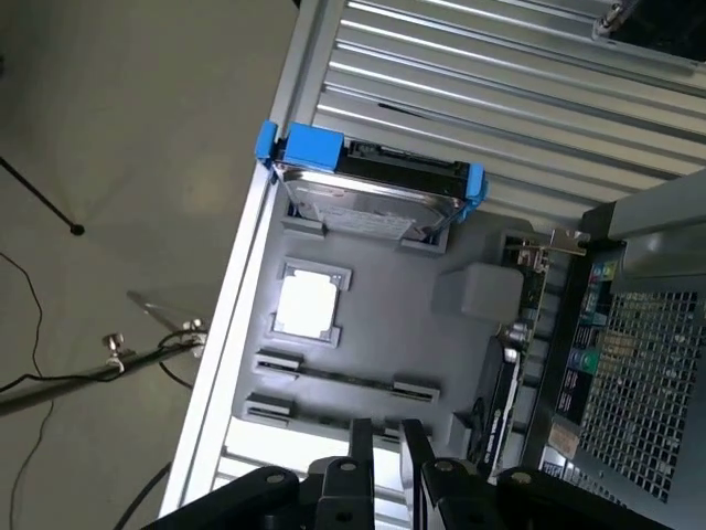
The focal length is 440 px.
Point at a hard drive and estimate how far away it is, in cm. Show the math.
Pixel: (371, 190)
Endpoints: (272, 167), (468, 212)
Size in the image = sqrt((468 - 272)**2 + (212 - 167)**2) = 201 px
True size ~ 10.5 cm
Depth = focal length * true size / size in the image = 440 * 10.5 / 201 = 23.0 cm
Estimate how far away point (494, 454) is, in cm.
27.9
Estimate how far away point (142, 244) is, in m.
1.23
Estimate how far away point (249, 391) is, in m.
0.35
